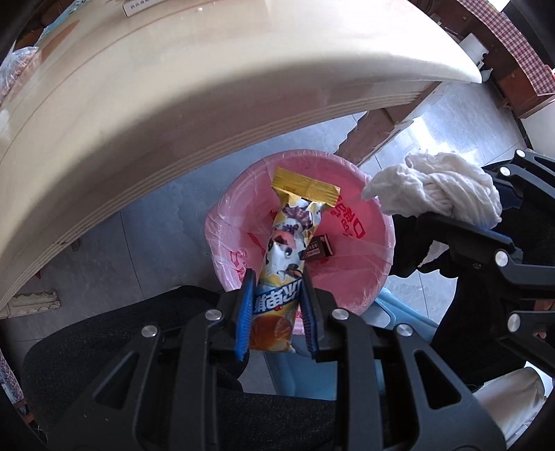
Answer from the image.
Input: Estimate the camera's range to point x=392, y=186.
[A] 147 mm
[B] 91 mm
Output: [B]
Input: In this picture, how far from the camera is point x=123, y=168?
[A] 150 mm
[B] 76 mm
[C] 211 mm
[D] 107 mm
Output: [D]
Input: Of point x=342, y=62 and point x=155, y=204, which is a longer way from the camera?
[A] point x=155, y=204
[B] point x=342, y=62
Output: [A]
